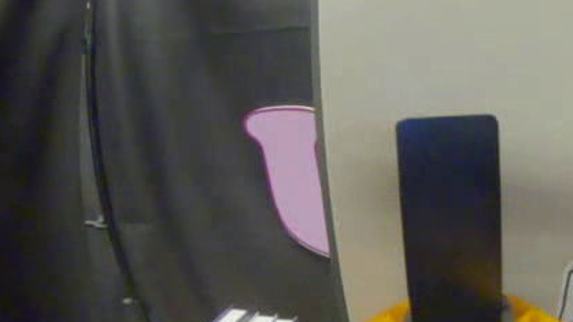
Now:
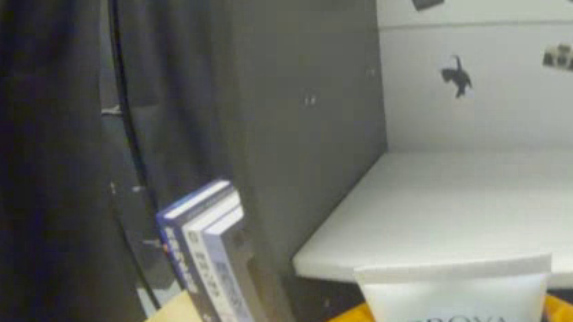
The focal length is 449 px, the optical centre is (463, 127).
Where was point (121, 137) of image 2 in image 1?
[108, 253]
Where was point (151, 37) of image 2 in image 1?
[137, 150]
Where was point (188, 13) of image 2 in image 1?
[179, 128]
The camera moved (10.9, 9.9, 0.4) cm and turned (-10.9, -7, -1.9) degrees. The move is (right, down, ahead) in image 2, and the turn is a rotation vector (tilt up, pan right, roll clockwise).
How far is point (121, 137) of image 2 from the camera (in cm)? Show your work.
Match in image 1: (108, 253)
Lens distortion: too large to triangulate
Depth ≈ 73.1 cm
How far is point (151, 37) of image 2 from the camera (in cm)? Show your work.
Match in image 1: (137, 150)
Lens distortion: too large to triangulate
Depth ≈ 69.9 cm
